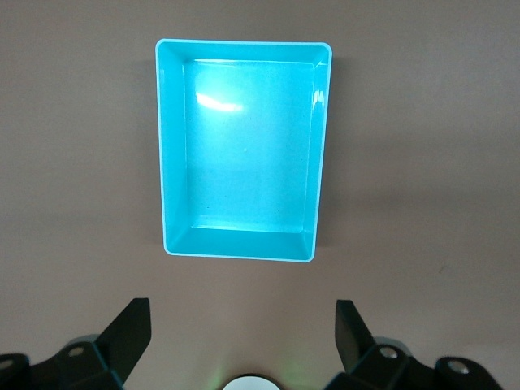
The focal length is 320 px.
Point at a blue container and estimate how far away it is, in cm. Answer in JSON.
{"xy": [242, 105], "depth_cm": 54.1}
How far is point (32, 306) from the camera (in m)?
0.663
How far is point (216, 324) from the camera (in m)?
0.656
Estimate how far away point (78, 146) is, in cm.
57.0
